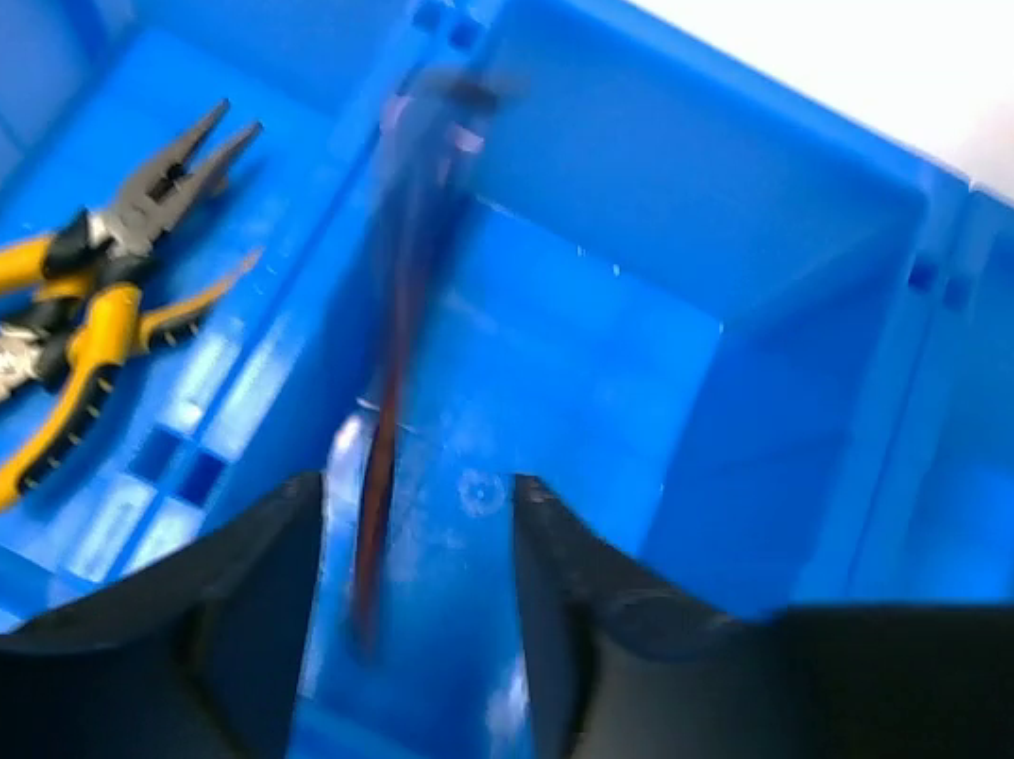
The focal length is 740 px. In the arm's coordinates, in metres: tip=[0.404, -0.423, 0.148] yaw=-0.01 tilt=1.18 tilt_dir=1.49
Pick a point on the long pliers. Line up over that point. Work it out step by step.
Long pliers: at (97, 263)
Going straight down, the gripper lands at: (375, 551)
Error right in the picture ≈ -0.101 m
Error up in the picture ≈ 0.095 m
Picture right, in the arm's axes = (cos(yaw), sin(yaw)) = (cos(-0.01), sin(-0.01)) = (1.000, -0.010)
Picture up, in the arm's axes = (-sin(yaw), cos(yaw)) = (0.010, 1.000)
Move = error right × picture right + error up × picture up = -0.101 × (1.000, -0.010) + 0.095 × (0.010, 1.000) = (-0.100, 0.096) m
Goal = tip + move = (0.404, -0.423) + (-0.100, 0.096) = (0.304, -0.327) m
Distance to move = √((-0.100)² + 0.096²) = 0.139 m
Lined up already (within 0.02 m)? 0.139 ≥ 0.02, so no
